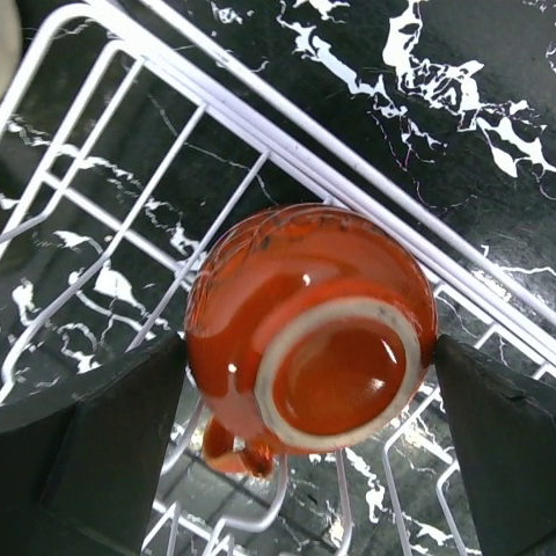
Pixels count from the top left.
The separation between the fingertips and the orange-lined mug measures 3.6 centimeters.
